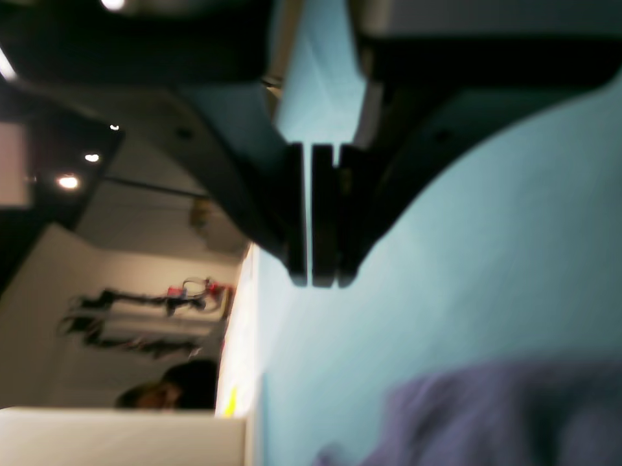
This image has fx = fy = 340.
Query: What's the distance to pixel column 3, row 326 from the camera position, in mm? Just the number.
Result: 2733
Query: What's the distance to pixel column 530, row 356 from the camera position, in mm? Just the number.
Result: 121
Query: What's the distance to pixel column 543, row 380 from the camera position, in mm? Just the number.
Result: 113
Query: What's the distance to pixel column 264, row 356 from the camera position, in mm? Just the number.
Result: 576
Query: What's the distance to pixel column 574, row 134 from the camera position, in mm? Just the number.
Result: 114
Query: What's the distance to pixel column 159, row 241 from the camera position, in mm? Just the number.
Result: 4132
